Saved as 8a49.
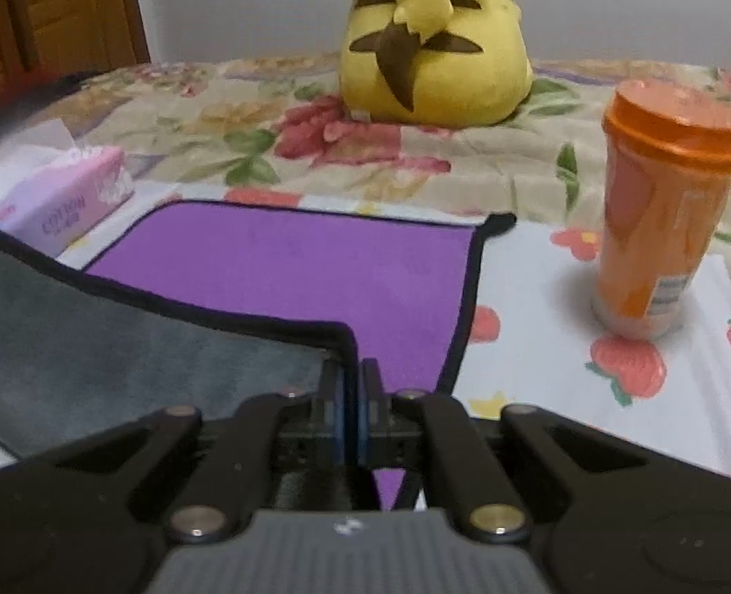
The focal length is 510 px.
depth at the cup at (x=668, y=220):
213 mm
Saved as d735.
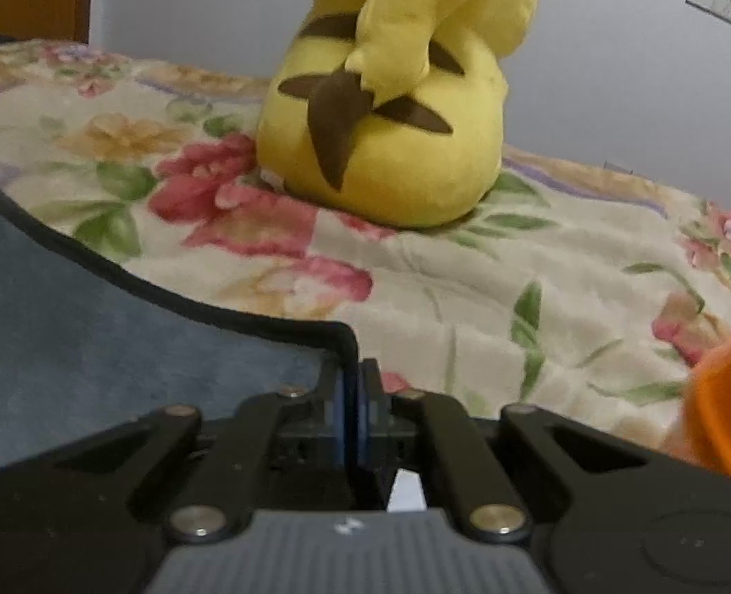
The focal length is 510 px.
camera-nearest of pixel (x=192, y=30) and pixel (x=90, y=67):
Pixel (x=90, y=67)
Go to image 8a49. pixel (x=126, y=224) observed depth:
416 mm
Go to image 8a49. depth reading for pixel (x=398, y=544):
55 mm
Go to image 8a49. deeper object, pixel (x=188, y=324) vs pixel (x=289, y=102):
Pixel (x=289, y=102)
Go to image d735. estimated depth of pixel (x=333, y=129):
377 mm
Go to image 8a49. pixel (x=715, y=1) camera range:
1035 mm
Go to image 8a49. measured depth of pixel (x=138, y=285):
337 mm
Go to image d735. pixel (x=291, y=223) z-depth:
409 mm
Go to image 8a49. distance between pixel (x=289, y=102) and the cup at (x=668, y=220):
599 mm
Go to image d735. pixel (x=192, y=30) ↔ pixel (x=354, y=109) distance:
1361 mm
